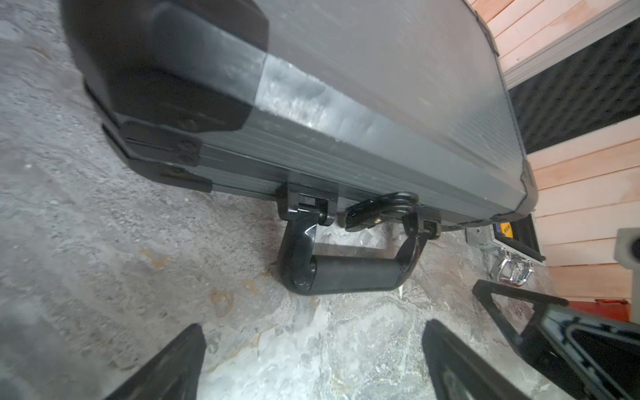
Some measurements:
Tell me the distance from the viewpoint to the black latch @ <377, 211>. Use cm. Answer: 15.4
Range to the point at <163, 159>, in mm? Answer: 98
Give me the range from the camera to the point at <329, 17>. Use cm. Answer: 8.9
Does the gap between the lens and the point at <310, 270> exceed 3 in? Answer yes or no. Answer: yes
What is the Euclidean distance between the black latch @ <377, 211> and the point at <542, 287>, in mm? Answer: 528
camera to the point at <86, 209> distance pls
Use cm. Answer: 11.1
